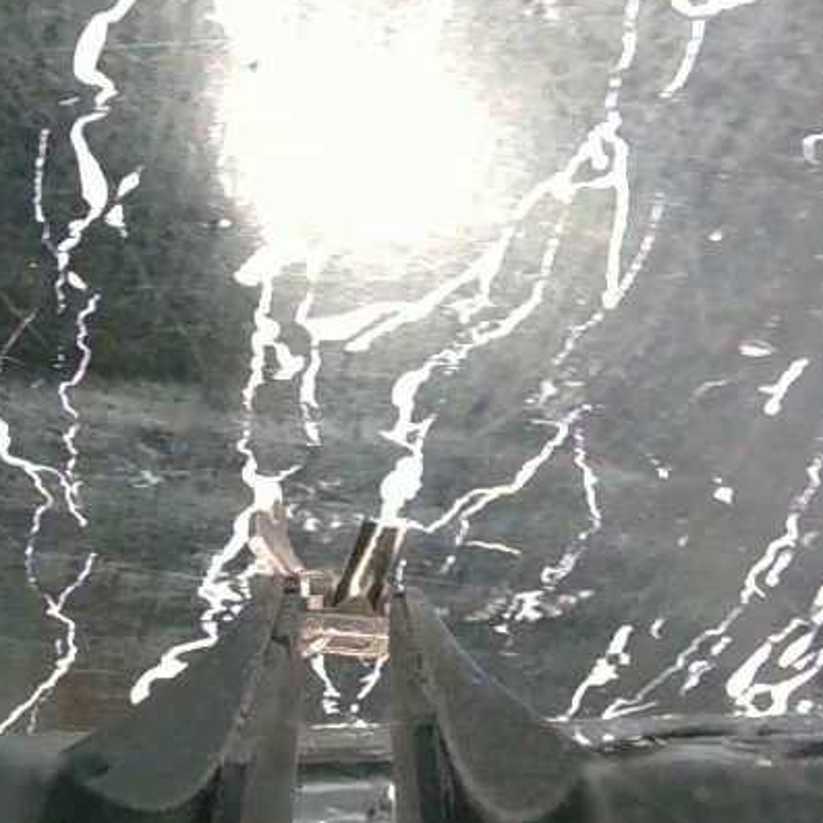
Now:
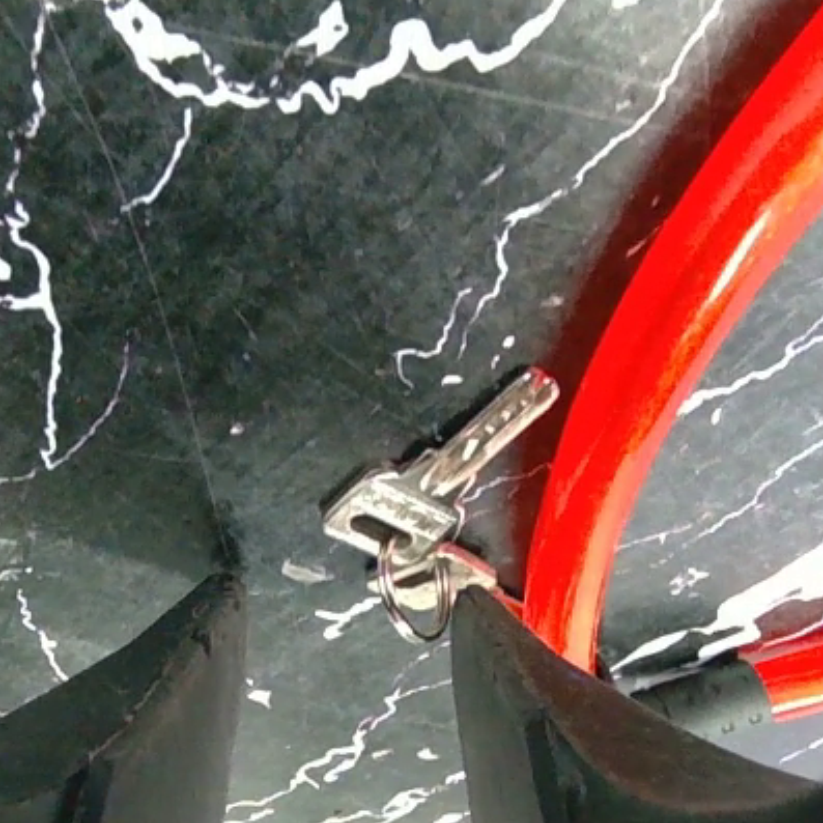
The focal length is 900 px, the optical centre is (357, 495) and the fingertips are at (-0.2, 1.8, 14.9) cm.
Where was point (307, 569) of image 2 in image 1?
[756, 346]
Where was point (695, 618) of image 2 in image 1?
out of view
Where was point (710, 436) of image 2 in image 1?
out of view
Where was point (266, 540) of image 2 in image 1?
[732, 327]
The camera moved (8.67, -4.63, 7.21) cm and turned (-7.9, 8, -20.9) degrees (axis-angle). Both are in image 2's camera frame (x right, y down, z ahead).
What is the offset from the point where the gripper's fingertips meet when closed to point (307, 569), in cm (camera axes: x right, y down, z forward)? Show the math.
In image 1: (756, 346)
Lens distortion: small
Corrected for the turn = (756, 346) rotated by (7.9, -8, 20.9) degrees = (670, 356)
Disparity in x = 670 − 307 = 363 px
Pixels from centre = 670 − 357 = 313 px
Depth = (focal length × move right − pixels from centre × move ahead) ÷ disparity = (900 × 8.67 − 313 × 7.21) ÷ 363 = (7803 − 2256.73) ÷ 363 = 5546.27 ÷ 363 = 15.3 cm
Right of the camera = (x − centre x) × depth ÷ focal length = (307 − 357) × 15.3 ÷ 900 = -0.8 cm
Down from the camera = (y − centre y) × depth ÷ focal length = (569 − 495) × 15.3 ÷ 900 = 1.3 cm
From the fingertips = (right, down, depth) − fingertips = (-0.8, 1.3, 15.3) − (-0.2, 1.8, 14.9) = (-0.6, -0.5, 0.4) cm
If I closed now, would that point be between the fingertips? maybe
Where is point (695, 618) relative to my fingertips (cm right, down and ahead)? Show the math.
In image 1: out of view, so can't triangulate
Depth by eye ≈ 17.9 cm
Right of the camera = (x − centre x) × depth ÷ focal length = (695 − 357) × 17.9 ÷ 900 = 6.7 cm
Down from the camera = (y − centre y) × depth ÷ focal length = (618 − 495) × 17.9 ÷ 900 = 2.4 cm
From the fingertips = (right, down, depth) − fingertips = (6.7, 2.4, 17.9) − (-0.2, 1.8, 14.9) = (6.9, 0.6, 3.0) cm
If I closed now, would that point be between the fingertips? no
